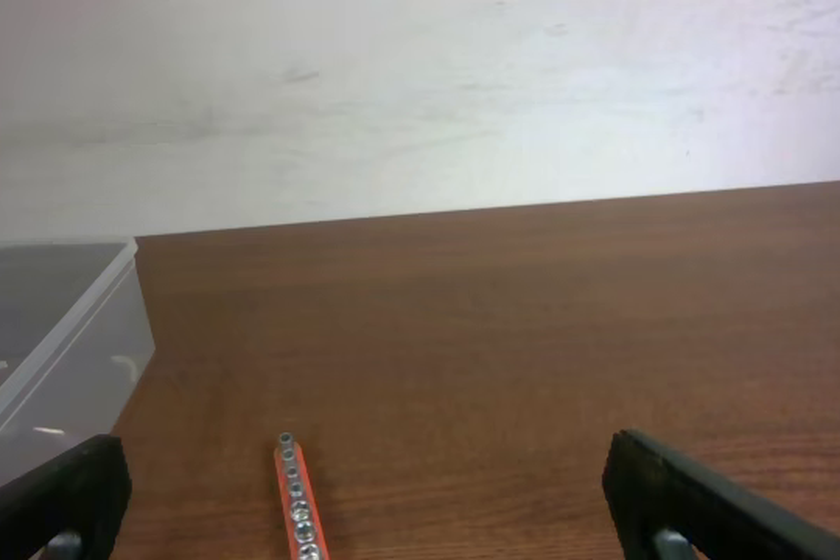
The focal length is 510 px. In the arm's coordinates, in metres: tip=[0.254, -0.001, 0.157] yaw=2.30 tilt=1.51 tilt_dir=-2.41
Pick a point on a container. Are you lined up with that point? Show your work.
Container: pixel (14, 343)
Spot straight below the gripper: below the picture
Gap right in the picture ≈ -0.306 m
Gap up in the picture ≈ 0.269 m
Picture right, in the arm's axes = (cos(yaw), sin(yaw)) = (cos(2.30), sin(2.30)) = (-0.666, 0.746)
Picture up, in the arm's axes = (-sin(yaw), cos(yaw)) = (-0.746, -0.666)
Move = gap right × picture right + gap up × picture up = -0.306 × (-0.666, 0.746) + 0.269 × (-0.746, -0.666) = (0.003, -0.407) m
Goal = tip + move = (0.254, -0.001) + (0.003, -0.407) = (0.257, -0.408) m
Distance to move = √(0.003² + (-0.407)²) = 0.407 m
Lined up (within 0.02 m)? 0.407 ≥ 0.02, so no
